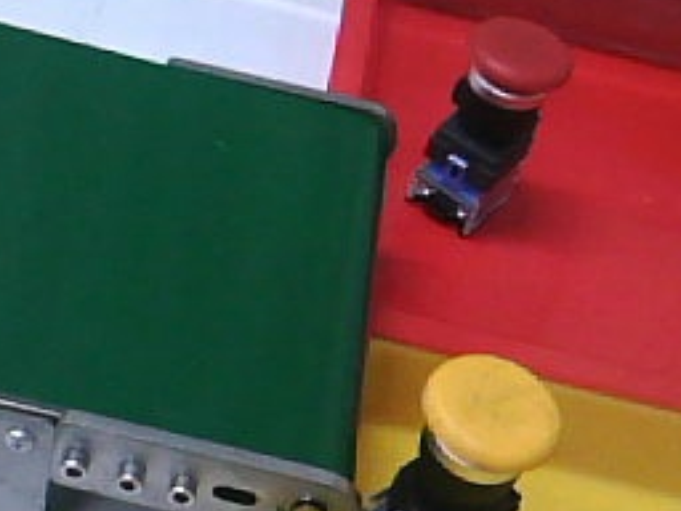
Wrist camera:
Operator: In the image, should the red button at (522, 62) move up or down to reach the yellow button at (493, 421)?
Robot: Down
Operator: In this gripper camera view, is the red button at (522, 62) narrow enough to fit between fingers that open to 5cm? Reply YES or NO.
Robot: YES
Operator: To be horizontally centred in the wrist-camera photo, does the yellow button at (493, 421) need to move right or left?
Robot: Left
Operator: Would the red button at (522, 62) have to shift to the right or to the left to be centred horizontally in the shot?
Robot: Left
